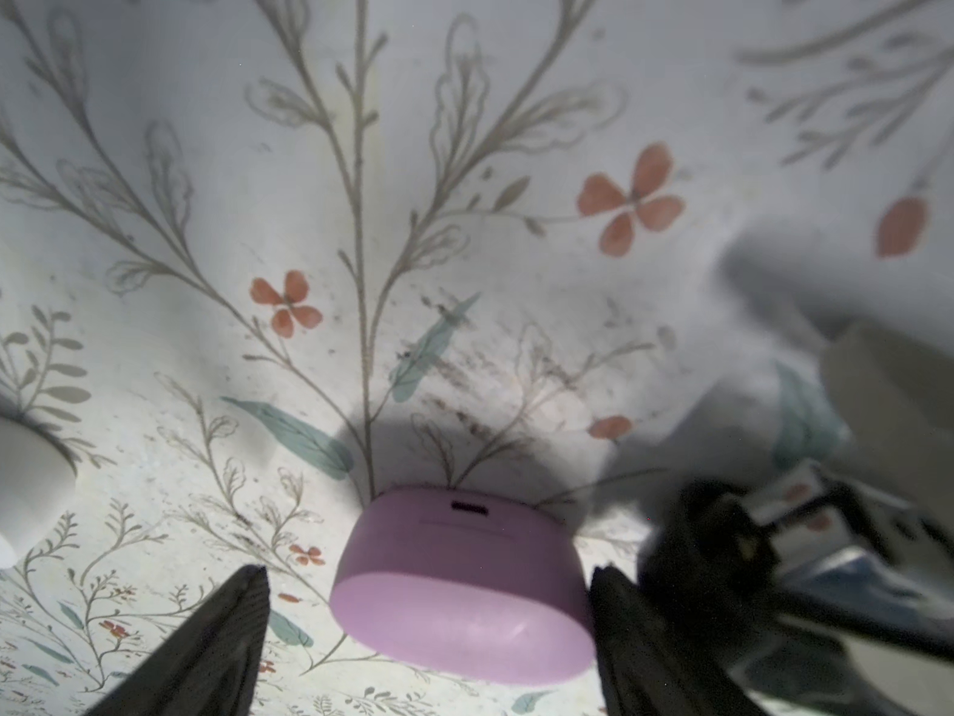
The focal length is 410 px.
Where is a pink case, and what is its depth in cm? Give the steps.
Position in the image: (462, 606)
Edges: (339, 564), (588, 604)
Size in pixels = sqrt((588 - 339)^2 + (604 - 564)^2) = 252 px
Actual size: about 5.4 cm
Distance = focal length * actual size / size in pixels = 410 * 5.4 / 252 = 8.8 cm
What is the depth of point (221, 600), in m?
0.080
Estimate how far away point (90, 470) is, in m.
0.127
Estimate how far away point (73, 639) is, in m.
0.225
